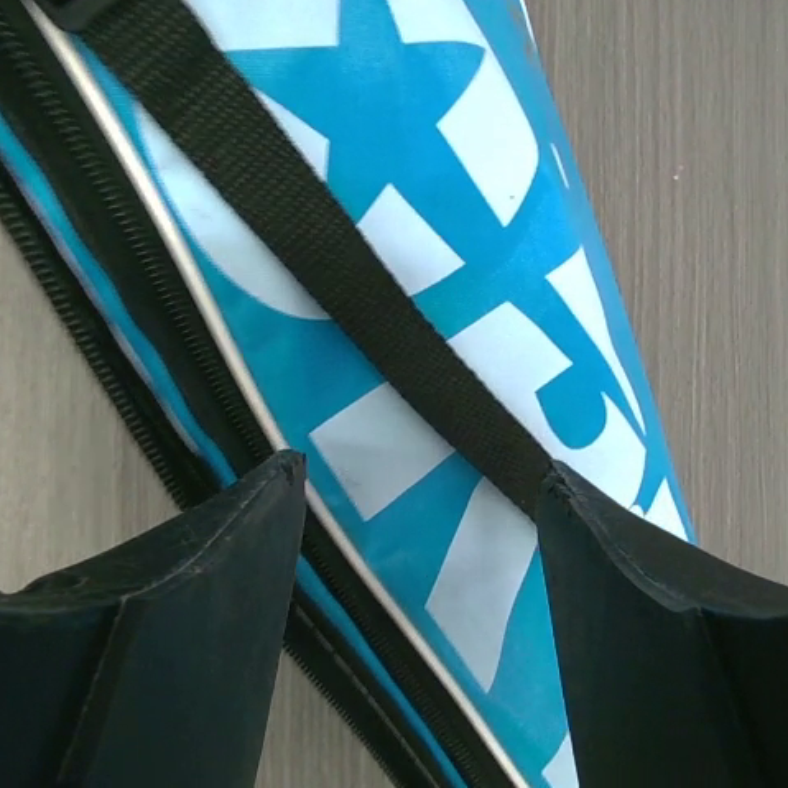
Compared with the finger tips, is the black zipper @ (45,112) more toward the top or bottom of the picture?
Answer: top
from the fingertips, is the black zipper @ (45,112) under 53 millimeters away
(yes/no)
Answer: no
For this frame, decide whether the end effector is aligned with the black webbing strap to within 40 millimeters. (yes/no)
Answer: no
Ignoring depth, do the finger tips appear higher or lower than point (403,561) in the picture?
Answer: higher
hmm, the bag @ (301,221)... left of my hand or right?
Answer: left
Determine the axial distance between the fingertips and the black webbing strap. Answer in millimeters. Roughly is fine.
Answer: 39
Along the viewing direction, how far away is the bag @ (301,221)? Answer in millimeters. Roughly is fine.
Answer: 135
